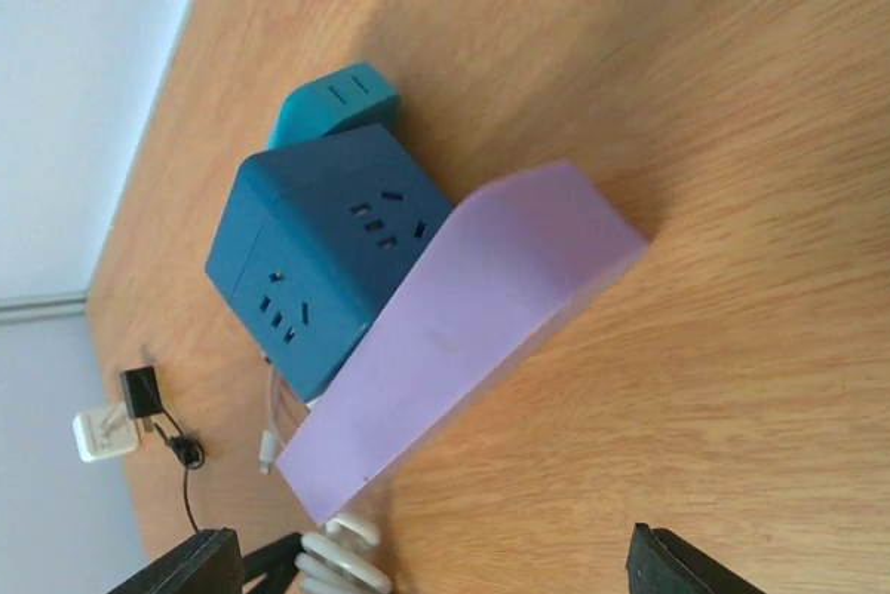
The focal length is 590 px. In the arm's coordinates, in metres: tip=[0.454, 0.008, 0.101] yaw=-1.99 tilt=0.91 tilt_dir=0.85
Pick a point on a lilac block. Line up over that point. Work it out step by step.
Lilac block: at (515, 263)
Going straight down, the gripper lands at: (699, 439)
Gap right in the image ≈ -0.013 m
Gap up in the image ≈ 0.046 m
Image right, in the arm's axes = (cos(yaw), sin(yaw)) = (cos(-1.99), sin(-1.99)) = (-0.407, -0.913)
Image up, in the arm's axes = (-sin(yaw), cos(yaw)) = (0.913, -0.407)
Move = gap right × image right + gap up × image up = -0.013 × (-0.407, -0.913) + 0.046 × (0.913, -0.407) = (0.047, -0.007) m
Target = tip + move = (0.454, 0.008) + (0.047, -0.007) = (0.501, 0.001) m
Length of the move = √(0.047² + (-0.007)²) = 0.048 m
Lined up to begin with (within 0.02 m)? 0.048 ≥ 0.02, so no
